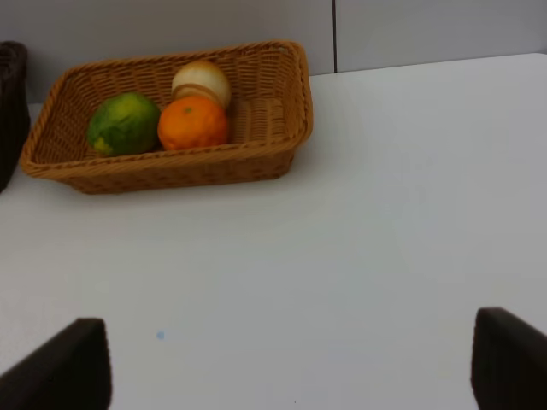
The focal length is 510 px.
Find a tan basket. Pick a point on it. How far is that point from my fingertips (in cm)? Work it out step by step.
Where the fingertips would meet: at (291, 340), depth ≈ 12.0 cm
Tan basket: at (171, 171), depth ≈ 51.8 cm
Ahead = object depth - fingertip depth = 51.8 - 12.0 = 39.8 cm
Right of the fingertips ≈ -10.5 cm
Down from the fingertips ≈ -6.8 cm
Total distance = √(ahead² + right² + down²) = √(39.8² + (-10.5)² + (-6.8)²) = 41.7 cm
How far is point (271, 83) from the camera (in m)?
0.64
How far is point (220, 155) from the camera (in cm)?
48.3
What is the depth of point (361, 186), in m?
0.53
